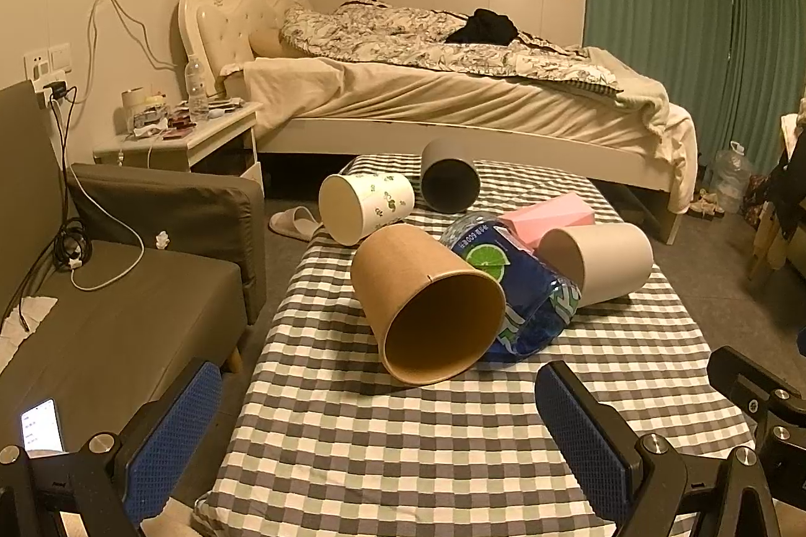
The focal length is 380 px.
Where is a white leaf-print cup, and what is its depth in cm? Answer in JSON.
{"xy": [367, 205], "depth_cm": 35.4}
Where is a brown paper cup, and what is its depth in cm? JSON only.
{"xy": [423, 307], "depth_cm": 29.2}
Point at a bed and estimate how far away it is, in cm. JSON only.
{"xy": [454, 90], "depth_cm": 122.4}
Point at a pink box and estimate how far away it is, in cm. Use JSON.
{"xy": [547, 214], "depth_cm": 33.5}
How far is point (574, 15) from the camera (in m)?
2.097
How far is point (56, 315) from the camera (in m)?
0.538
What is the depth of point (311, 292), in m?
0.322
